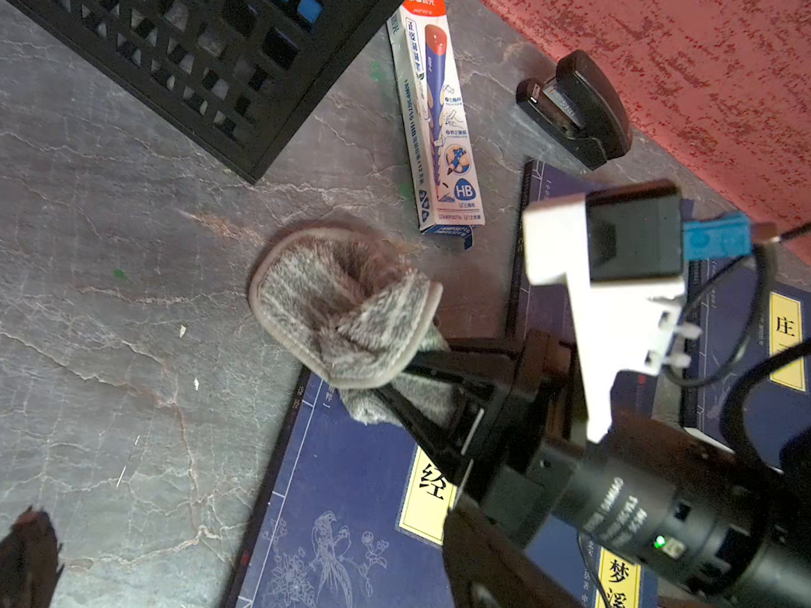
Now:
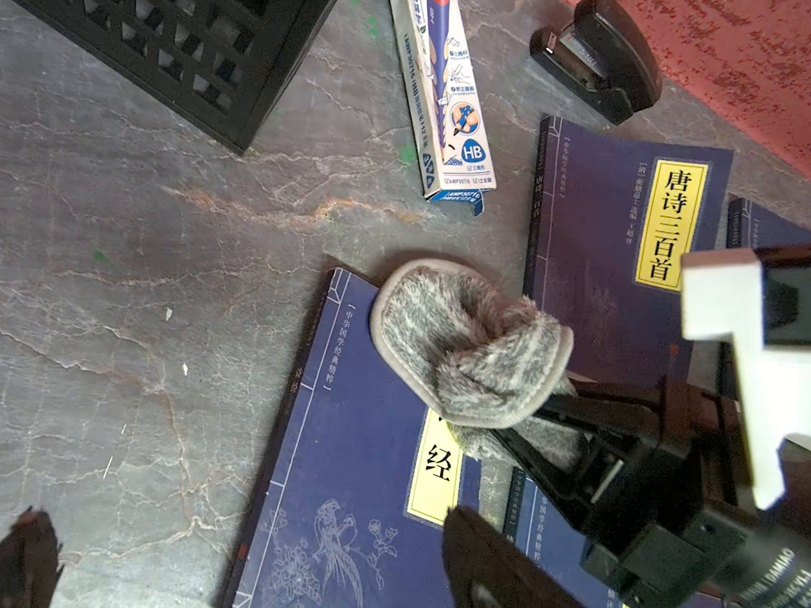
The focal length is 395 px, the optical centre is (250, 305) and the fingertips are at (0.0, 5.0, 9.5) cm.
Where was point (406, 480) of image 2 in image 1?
[399, 496]
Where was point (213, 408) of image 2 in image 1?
[221, 422]
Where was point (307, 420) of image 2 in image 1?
[308, 435]
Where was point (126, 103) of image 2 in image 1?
[148, 131]
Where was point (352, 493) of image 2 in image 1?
[347, 506]
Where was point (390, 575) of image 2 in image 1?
[378, 584]
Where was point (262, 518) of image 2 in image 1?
[263, 527]
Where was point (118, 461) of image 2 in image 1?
[131, 470]
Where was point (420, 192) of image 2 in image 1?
[416, 225]
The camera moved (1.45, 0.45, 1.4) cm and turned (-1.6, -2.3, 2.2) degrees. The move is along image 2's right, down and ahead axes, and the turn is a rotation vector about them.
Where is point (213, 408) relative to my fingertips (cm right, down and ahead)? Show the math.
Same point in image 1: (221, 422)
Lens distortion: small
With the camera's turn undone = (221, 422) rotated by (1.6, 2.3, -2.2) degrees = (241, 411)
Parallax in x = 241 - 213 = 28 px
Pixels from centre = 241 - 250 = -9 px
Depth = (focal length · move right - pixels from centre · move ahead) / parallax = (395 · 1.45 - (-9) · 1.4) / 28 = (572.75 - (-12.6)) / 28 = 585.35 / 28 = 20.9 cm
Right of the camera ≈ -2.0 cm
Down from the camera ≈ 5.1 cm
From the fingertips = (right, down, depth) - fingertips = (-2.0, 5.1, 20.9) - (0.0, 5.0, 9.5) = (-2.0, 0.1, 11.4) cm
Between the fingers? no
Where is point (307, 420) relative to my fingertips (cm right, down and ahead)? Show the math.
Same point in image 1: (308, 435)
Lens distortion: small
With the camera's turn undone = (308, 435) rotated by (1.6, 2.3, -2.2) degrees = (328, 421)
Parallax in x = 328 - 307 = 21 px
Pixels from centre = 328 - 250 = 78 px
Depth = (focal length · move right - pixels from centre · move ahead) / parallax = (395 · 1.45 - 78 · 1.4) / 21 = (572.75 - 109.2) / 21 = 463.55 / 21 = 22.1 cm
Right of the camera ≈ 3.2 cm
Down from the camera ≈ 6.0 cm
From the fingertips = (right, down, depth) - fingertips = (3.2, 6.0, 22.1) - (0.0, 5.0, 9.5) = (3.2, 1.0, 12.6) cm
Between the fingers? no
